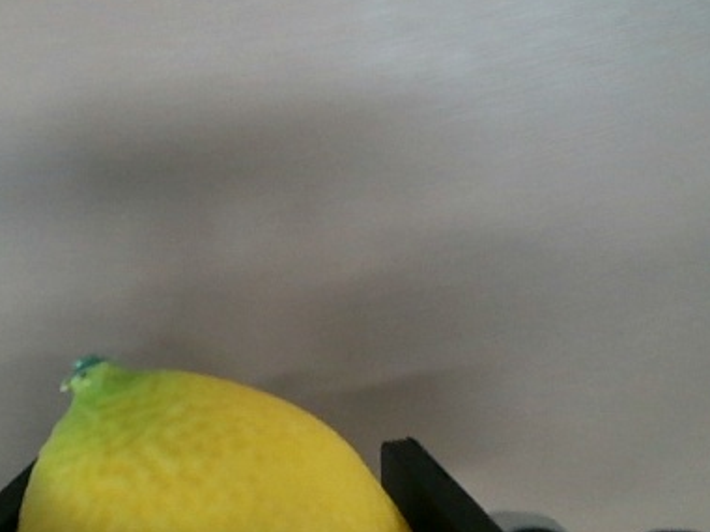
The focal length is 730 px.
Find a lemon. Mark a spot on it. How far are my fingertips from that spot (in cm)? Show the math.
Where the fingertips would meet: at (242, 448), depth ≈ 16.4 cm
Lemon: at (193, 501), depth ≈ 10.9 cm
Forward = object depth − fingertip depth = 10.9 − 16.4 = -5.5 cm
Right of the fingertips ≈ -0.4 cm
Down from the fingertips ≈ -1.2 cm
Straight-line distance = √(forward² + right² + down²) = √((-5.5)² + (-0.4)² + (-1.2)²) = 5.6 cm
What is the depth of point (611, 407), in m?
0.19
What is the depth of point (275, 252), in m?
0.19
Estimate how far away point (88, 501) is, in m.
0.11
